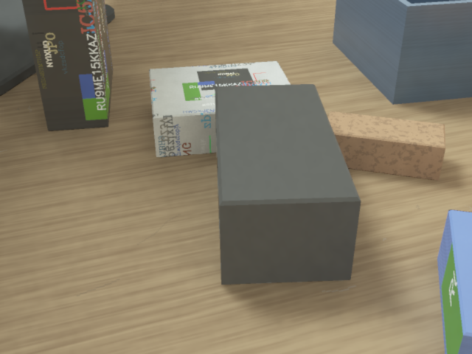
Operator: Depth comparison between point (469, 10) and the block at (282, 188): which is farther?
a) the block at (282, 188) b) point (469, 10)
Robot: b) point (469, 10)
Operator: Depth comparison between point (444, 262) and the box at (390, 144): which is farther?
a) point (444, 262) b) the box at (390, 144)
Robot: b) the box at (390, 144)
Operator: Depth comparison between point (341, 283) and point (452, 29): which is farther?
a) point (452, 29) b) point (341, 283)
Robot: a) point (452, 29)
